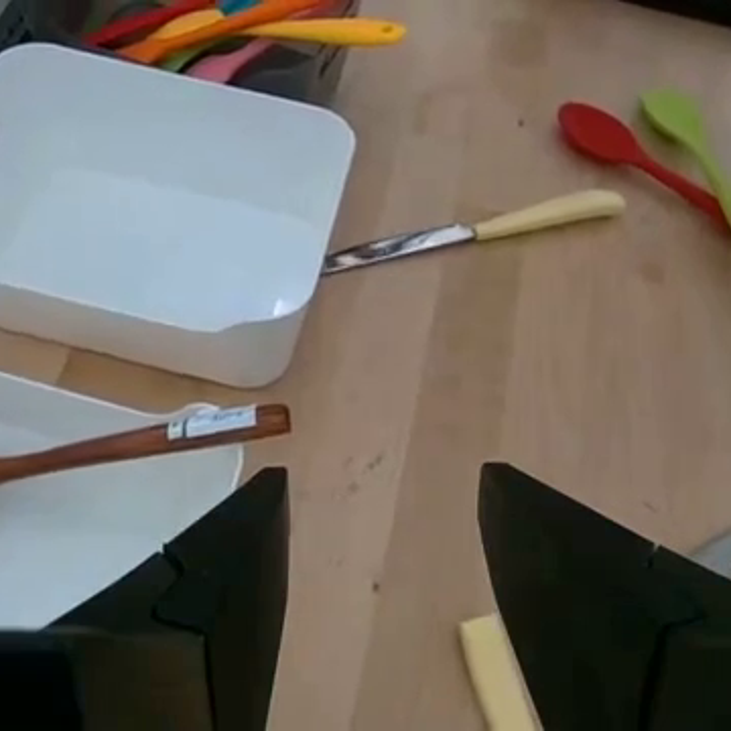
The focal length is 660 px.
Need to align with the red spatula at (593,133): what's my horizontal and vertical correction?
Roughly 18.2 cm to the right and 5.7 cm up.
What is the forward (approach-axis) distance from the jaw tips to the white paper label at (228,419)?
It's 12.8 cm.
you're the gripper. is the white bin at (124,234) less than 40 cm from your fingertips?
Yep.
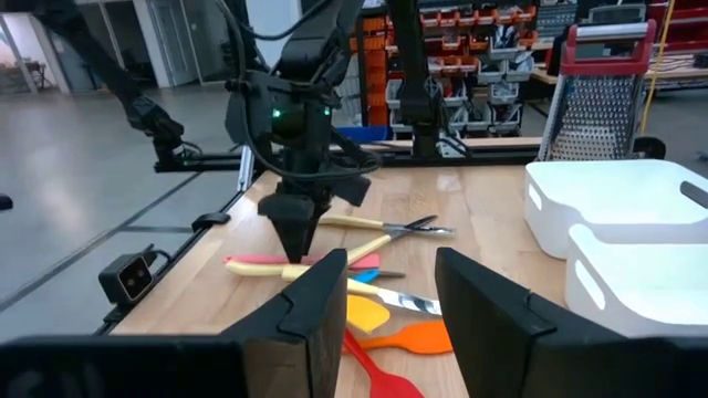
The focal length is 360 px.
Need to align with the cream handle at (357,287): what's my horizontal and vertical correction?
Roughly 1.0 cm to the left and 17.5 cm down.
What is the forward (approach-axis) distance from the jaw tips to the cream handle at (357,287)?
It's 24.8 cm.
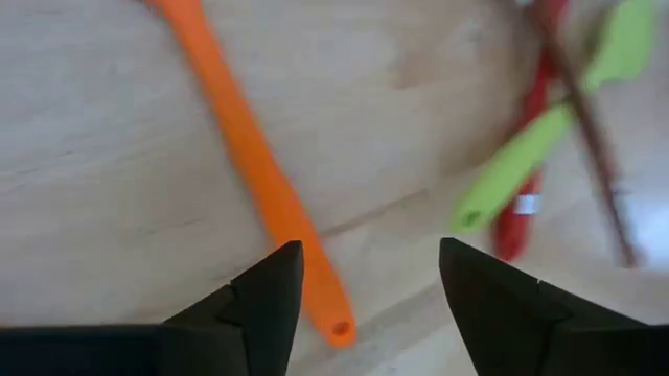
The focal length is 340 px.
Need to align with the green spoon: what's my horizontal and vertical correction?
Roughly 16.2 cm to the right and 7.1 cm up.
What is the forward (approach-axis) distance from the jaw tips to the green spoon?
It's 12.1 cm.
